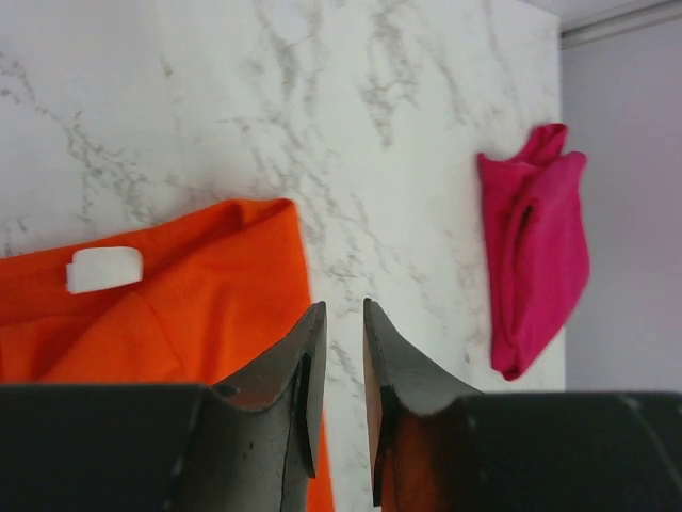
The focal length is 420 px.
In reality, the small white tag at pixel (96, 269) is 1.7 cm wide.
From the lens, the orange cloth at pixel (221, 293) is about 20.4 cm away.
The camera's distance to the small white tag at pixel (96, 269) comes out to 16.6 cm.
